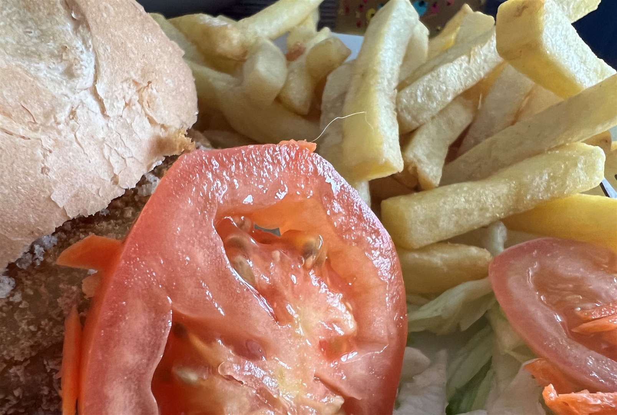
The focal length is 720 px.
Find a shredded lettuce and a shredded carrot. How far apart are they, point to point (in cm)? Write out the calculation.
Shredded lettuce: at (453, 308), depth ≈ 19.9 cm
Shredded carrot: at (91, 253), depth ≈ 15.0 cm
Difference in the image plane ≈ 8.7 cm
Depth difference = 19.9 - 15.0 = 4.9 cm
Straight-line distance = √(difference in the image plane² + depth difference²) = √(8.7² + 4.9²) = 10.0 cm
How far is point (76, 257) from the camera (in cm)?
15.1
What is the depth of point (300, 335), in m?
0.161
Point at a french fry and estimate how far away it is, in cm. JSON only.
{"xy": [490, 196], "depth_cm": 19.7}
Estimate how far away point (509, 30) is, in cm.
19.0
